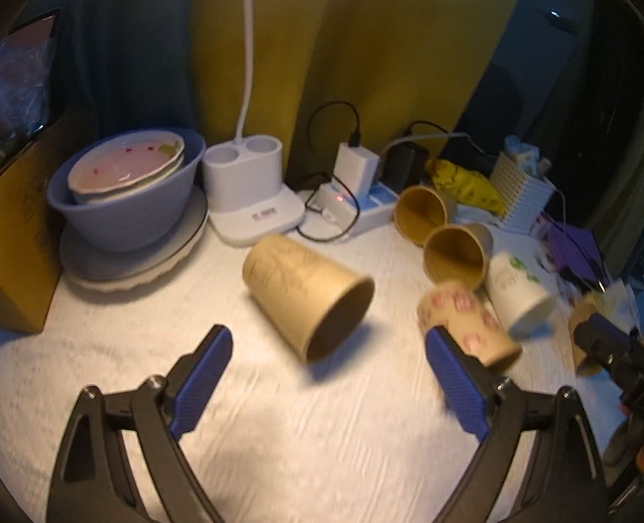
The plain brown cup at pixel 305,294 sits 15.0 cm from the camera.
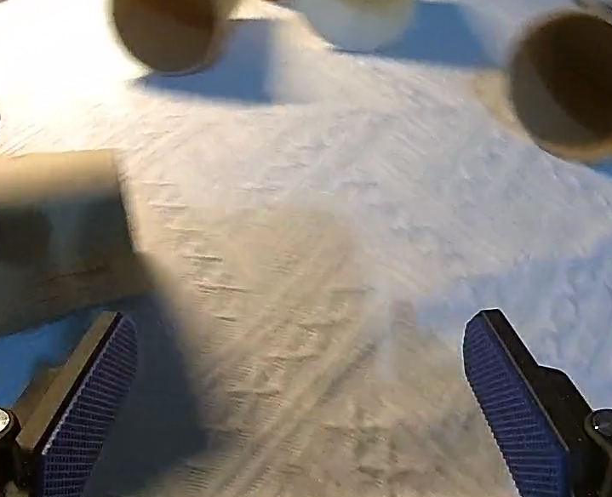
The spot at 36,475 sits 6.7 cm from the camera.
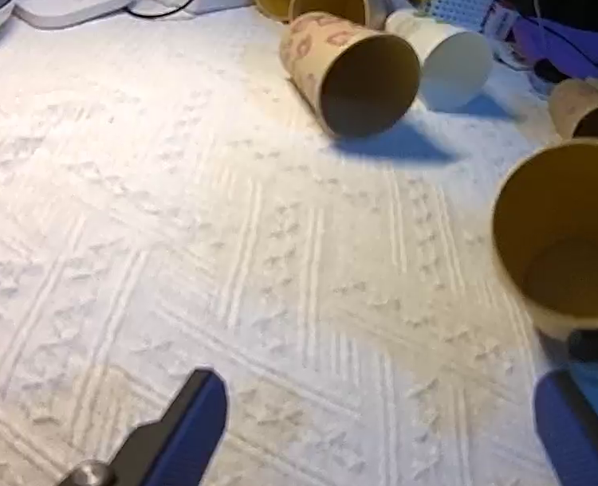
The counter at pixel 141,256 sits 19.3 cm from the camera.
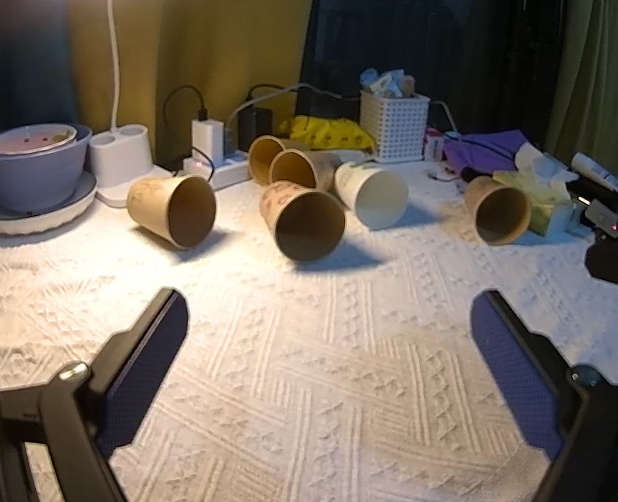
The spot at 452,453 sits 19.6 cm from the camera.
